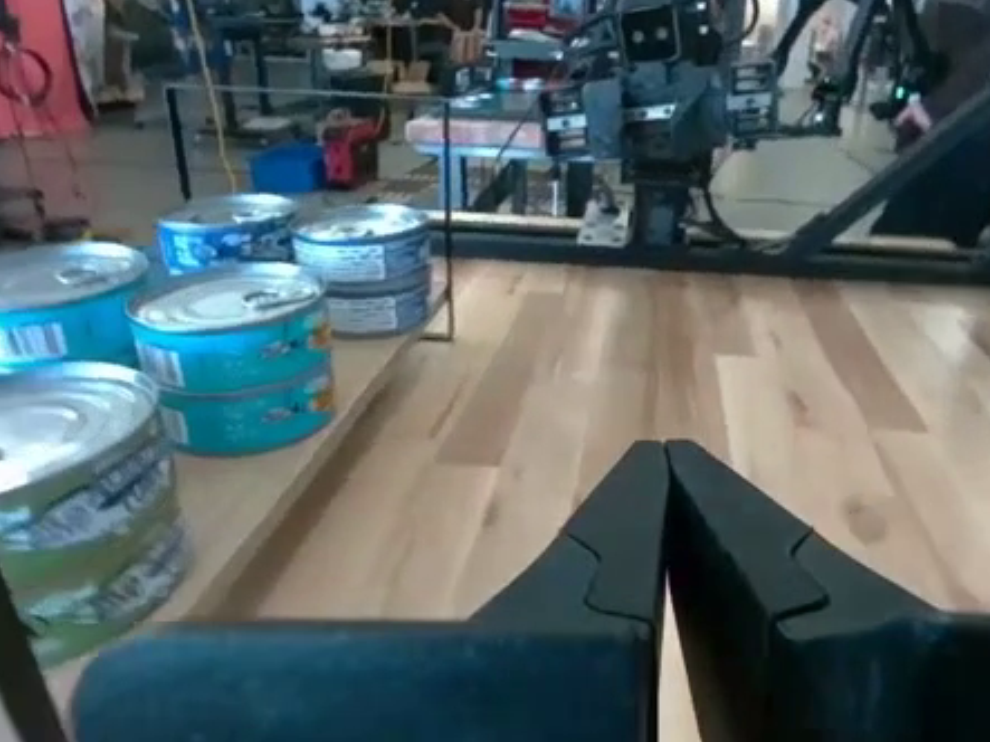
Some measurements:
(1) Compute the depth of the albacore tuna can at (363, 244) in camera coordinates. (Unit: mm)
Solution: Looks like 432 millimetres.
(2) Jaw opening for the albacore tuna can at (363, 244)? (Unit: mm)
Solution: It measures about 78 millimetres.
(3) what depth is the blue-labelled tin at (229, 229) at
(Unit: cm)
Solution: The camera is 45 centimetres from the blue-labelled tin at (229, 229).
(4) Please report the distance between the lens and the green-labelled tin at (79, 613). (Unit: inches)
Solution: I'd estimate 9 inches.
